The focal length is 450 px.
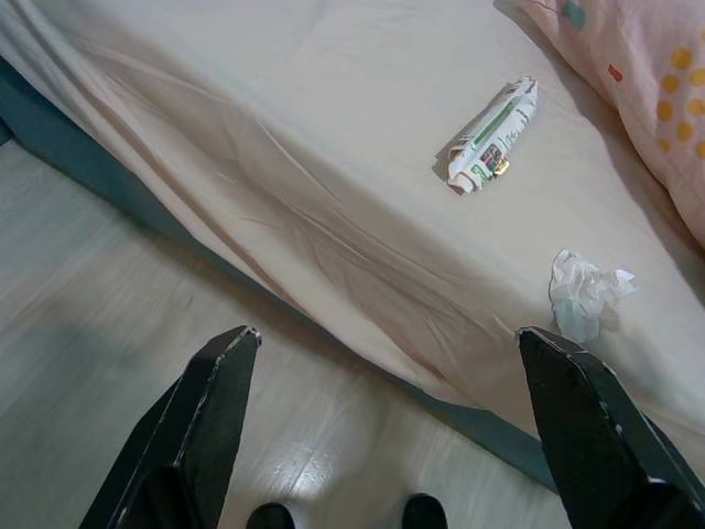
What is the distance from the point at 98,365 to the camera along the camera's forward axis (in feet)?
2.157

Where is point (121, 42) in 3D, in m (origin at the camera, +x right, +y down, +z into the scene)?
(-0.182, -0.172, 0.358)

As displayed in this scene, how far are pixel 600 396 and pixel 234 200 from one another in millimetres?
389

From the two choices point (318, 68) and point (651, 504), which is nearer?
point (651, 504)

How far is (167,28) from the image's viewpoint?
0.357 metres

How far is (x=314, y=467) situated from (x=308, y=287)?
1.123 ft

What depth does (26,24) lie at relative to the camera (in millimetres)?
385

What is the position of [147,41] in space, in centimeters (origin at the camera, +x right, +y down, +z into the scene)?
(-15.9, -17.0, 35.2)

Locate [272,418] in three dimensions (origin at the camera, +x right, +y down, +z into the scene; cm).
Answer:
(-11.7, 23.9, 66.9)

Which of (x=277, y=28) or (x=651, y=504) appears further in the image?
(x=277, y=28)

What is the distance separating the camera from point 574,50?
441 millimetres

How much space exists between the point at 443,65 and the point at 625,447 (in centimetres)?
41.6

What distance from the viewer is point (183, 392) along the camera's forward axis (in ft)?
0.262

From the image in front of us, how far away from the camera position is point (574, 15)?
0.427 m

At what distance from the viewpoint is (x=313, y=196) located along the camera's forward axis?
378 mm

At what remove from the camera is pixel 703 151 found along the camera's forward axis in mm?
374

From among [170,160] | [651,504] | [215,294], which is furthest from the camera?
[215,294]

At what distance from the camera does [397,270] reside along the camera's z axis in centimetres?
39.5

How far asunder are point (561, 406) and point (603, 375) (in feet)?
0.039

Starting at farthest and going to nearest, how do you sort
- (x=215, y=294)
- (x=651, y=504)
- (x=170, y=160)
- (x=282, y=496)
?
(x=215, y=294), (x=282, y=496), (x=170, y=160), (x=651, y=504)

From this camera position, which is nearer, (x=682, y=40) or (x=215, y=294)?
(x=682, y=40)

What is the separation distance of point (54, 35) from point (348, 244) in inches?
11.87

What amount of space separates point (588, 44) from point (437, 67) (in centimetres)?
14.8
